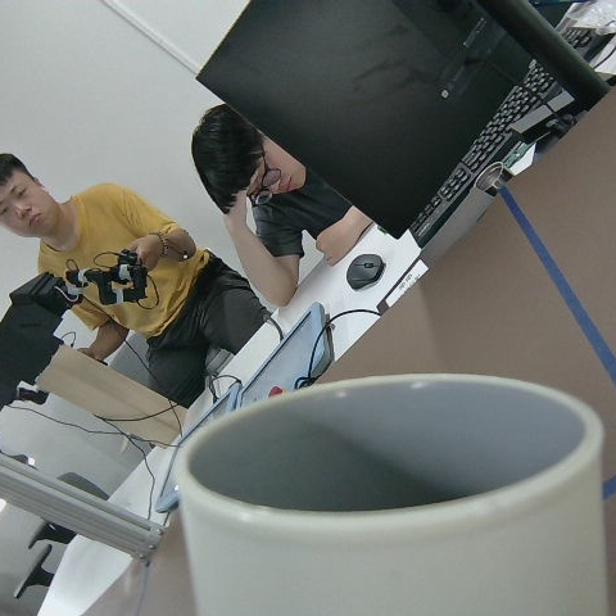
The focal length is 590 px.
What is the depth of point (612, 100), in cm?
61.2
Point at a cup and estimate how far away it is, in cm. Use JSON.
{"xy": [289, 539], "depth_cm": 9.0}
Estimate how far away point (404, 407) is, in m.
0.153
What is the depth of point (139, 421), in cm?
167.1
